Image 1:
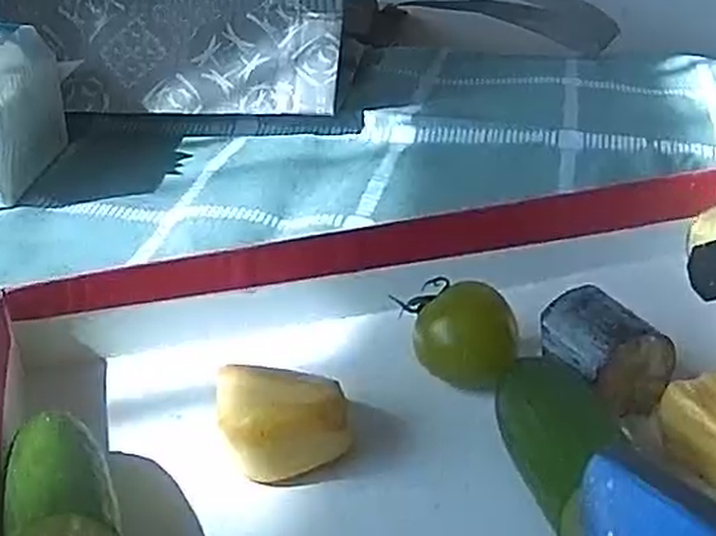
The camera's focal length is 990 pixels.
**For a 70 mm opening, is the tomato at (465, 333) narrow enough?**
Yes

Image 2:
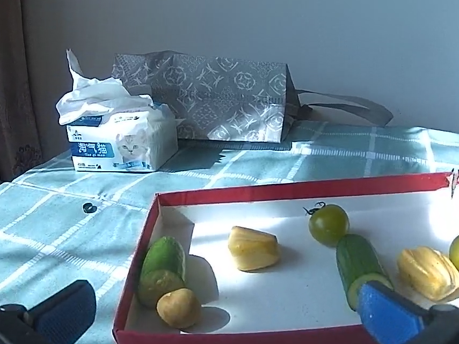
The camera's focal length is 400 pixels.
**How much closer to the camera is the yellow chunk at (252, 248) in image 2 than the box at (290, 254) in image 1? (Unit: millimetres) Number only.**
55

